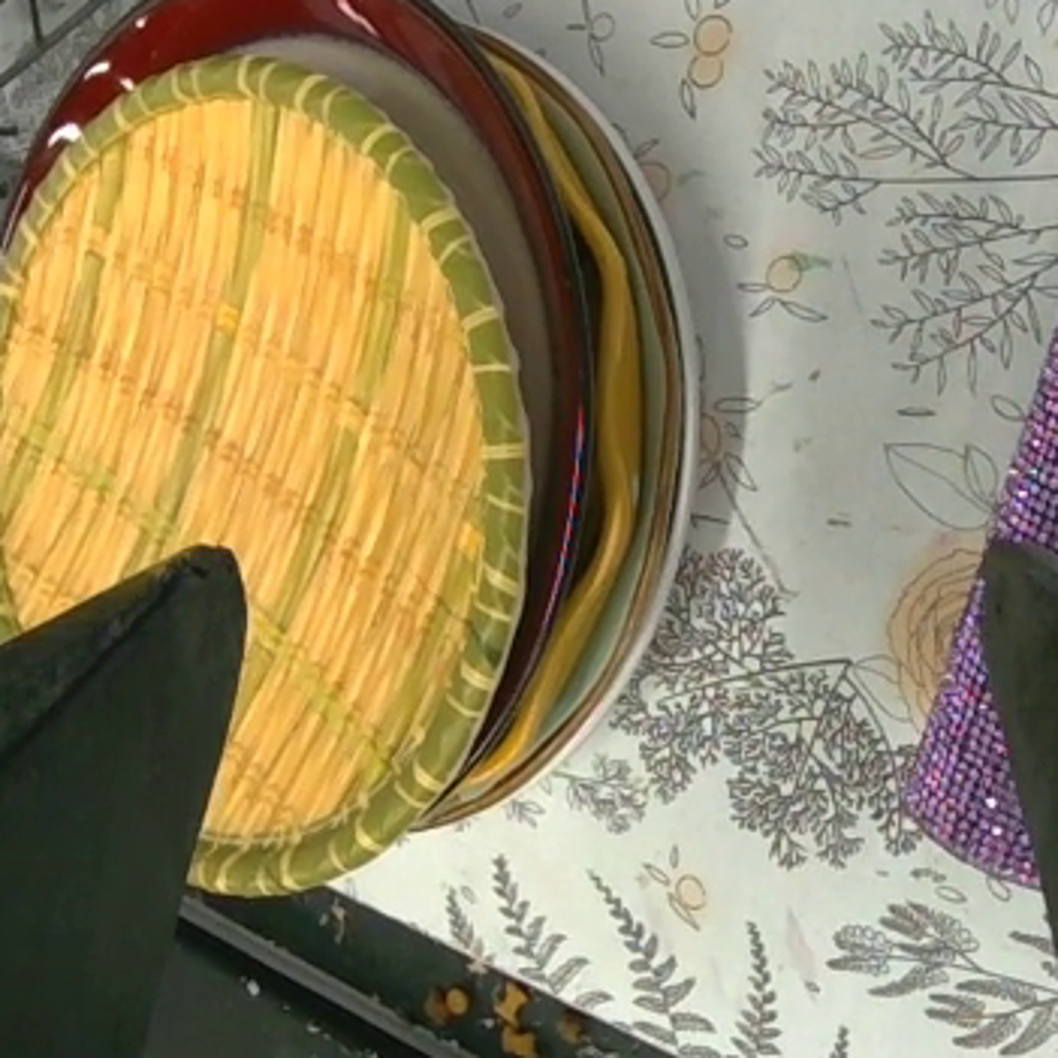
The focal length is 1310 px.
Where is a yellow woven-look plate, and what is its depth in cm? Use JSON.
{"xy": [242, 369], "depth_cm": 29.1}
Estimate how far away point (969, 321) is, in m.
0.259
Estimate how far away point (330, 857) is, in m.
0.255
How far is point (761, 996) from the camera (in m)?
0.282
